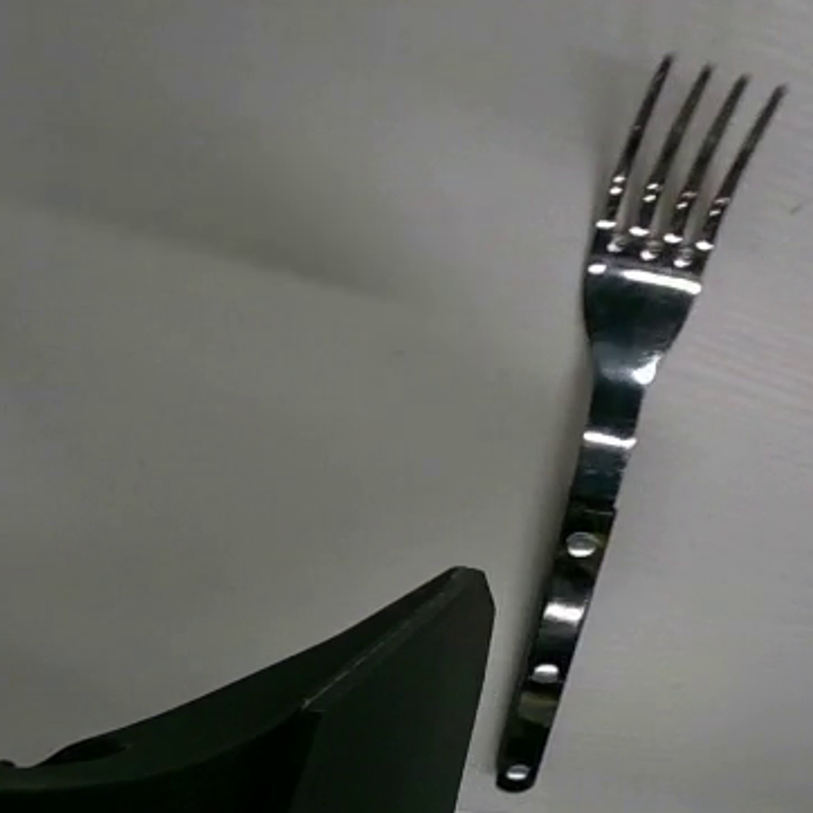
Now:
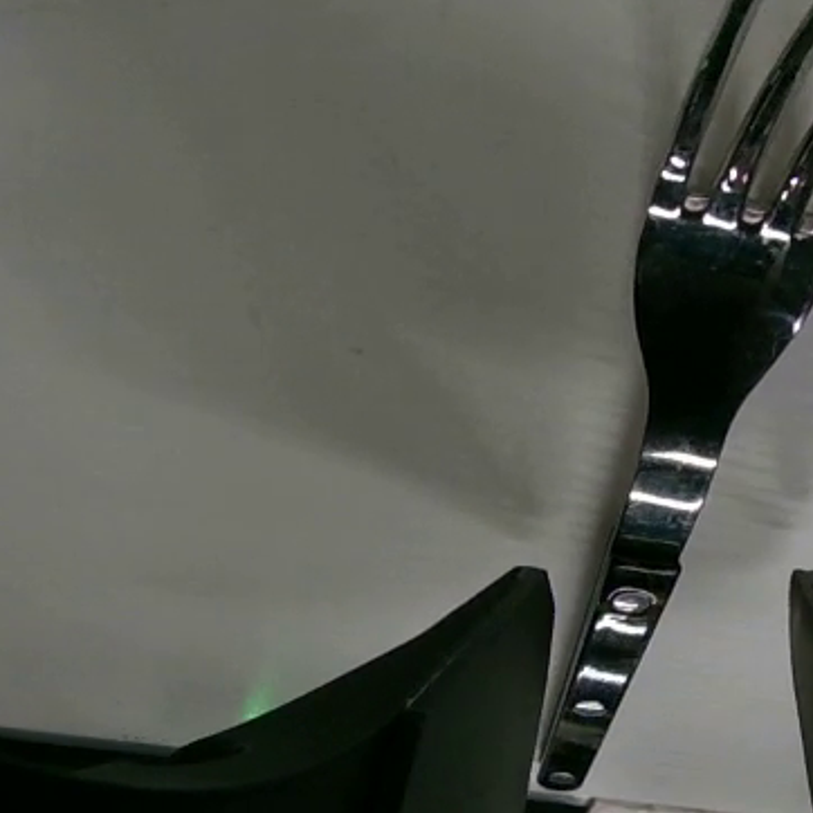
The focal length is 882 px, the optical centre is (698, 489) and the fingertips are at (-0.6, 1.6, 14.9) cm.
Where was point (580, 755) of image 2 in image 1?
[536, 737]
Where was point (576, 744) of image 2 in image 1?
[532, 723]
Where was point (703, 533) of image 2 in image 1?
[630, 482]
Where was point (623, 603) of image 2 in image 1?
[575, 548]
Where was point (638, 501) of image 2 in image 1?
[589, 444]
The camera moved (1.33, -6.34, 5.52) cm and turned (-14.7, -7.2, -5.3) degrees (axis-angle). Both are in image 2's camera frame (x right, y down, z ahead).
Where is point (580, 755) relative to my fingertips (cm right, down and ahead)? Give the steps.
In image 1: (536, 737)
Lens distortion: small
Without the rotation = (536, 737) rotated by (14.7, 7.2, 5.3) degrees = (642, 492)
Disparity in y = 492 - 755 = -263 px
Pixels from centre = 492 - 489 = 3 px
Depth = (focal length × move down - pixels from centre × move ahead) / disparity = (882 × (-6.34) - 3 × 5.52) / (-263) = (-5591.88 - 16.56) / (-263) = -5608.44 / (-263) = 21.3 cm
Right of the camera = (x - centre x) × depth / focal length = (580 - 698) × 21.3 / 882 = -2.8 cm
Down from the camera = (y - centre y) × depth / focal length = (755 - 489) × 21.3 / 882 = 6.4 cm
Offset = (right, down, depth) - fingertips = (-2.8, 6.4, 21.3) - (-0.6, 1.6, 14.9) = (-2.2, 4.8, 6.4) cm
Between the fingers? no
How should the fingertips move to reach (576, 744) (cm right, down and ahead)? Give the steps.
In image 1: (532, 723)
Lens distortion: small
Without the rotation = (532, 723) rotated by (14.7, 7.2, 5.3) degrees = (639, 479)
Disparity in y = 479 - 744 = -265 px
Pixels from centre = 479 - 489 = -10 px
Depth = (focal length × move down - pixels from centre × move ahead) / disparity = (882 × (-6.34) - (-10) × 5.52) / (-265) = (-5591.88 - (-55.2)) / (-265) = -5536.68 / (-265) = 20.9 cm
Right of the camera = (x - centre x) × depth / focal length = (576 - 698) × 20.9 / 882 = -2.9 cm
Down from the camera = (y - centre y) × depth / focal length = (744 - 489) × 20.9 / 882 = 6.0 cm
Offset = (right, down, depth) - fingertips = (-2.9, 6.0, 20.9) - (-0.6, 1.6, 14.9) = (-2.3, 4.4, 6.0) cm
Between the fingers? no
